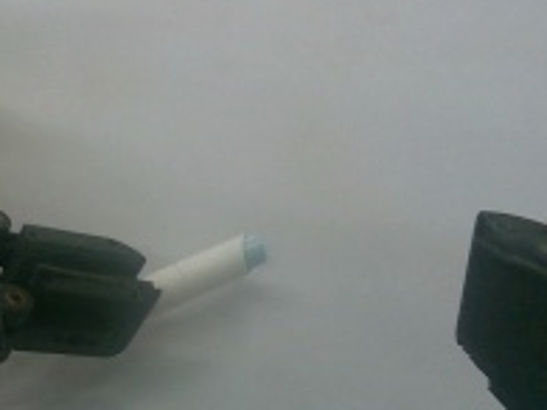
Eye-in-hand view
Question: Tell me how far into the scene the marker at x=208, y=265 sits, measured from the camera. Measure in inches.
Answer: roughly 7.6 inches

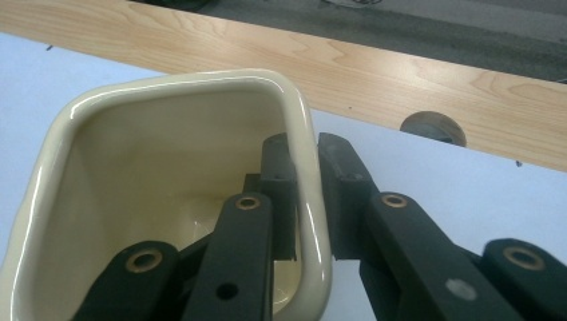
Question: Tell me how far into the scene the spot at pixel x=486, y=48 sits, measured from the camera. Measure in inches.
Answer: roughly 47.3 inches

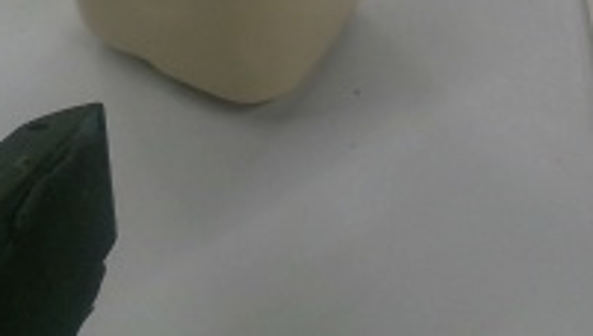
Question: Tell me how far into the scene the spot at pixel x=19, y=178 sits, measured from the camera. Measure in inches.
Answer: roughly 3.0 inches

